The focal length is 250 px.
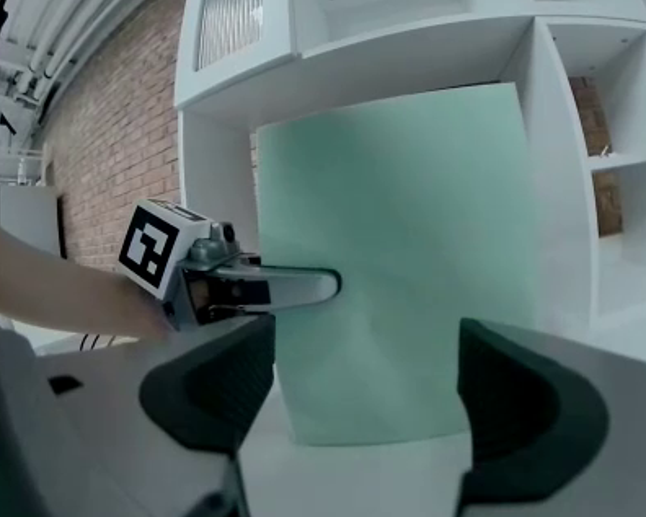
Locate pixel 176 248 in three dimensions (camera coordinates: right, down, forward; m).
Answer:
(-0.110, -0.004, 0.178)

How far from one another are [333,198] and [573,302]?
0.44 m

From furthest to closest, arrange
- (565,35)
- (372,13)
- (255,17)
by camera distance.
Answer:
(372,13), (255,17), (565,35)

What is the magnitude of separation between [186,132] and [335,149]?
1.480 feet

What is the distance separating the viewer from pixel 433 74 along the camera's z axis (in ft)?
1.25

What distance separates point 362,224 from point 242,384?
0.13 m

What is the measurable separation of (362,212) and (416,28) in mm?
331

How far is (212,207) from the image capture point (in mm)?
542

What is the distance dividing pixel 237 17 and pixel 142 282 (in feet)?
1.72

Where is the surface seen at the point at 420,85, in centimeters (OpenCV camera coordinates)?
(21.2, -38.1, 43.0)

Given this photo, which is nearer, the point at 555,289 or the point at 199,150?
the point at 555,289

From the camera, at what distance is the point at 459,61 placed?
1.070 ft

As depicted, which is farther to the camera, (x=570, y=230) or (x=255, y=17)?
(x=255, y=17)

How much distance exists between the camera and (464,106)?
0.451 ft

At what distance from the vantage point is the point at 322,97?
46.6 centimetres

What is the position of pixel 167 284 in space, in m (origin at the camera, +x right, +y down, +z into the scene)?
(-0.118, 0.024, 0.180)

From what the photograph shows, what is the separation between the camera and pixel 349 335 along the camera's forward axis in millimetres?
201

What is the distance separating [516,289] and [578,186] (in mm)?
271

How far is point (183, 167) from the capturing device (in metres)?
0.46

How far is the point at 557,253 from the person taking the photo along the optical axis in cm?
33.4

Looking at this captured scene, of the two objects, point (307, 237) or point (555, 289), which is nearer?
point (307, 237)

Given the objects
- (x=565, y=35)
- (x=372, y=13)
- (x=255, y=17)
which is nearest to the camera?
(x=565, y=35)

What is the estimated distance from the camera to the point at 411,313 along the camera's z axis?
18.1 centimetres
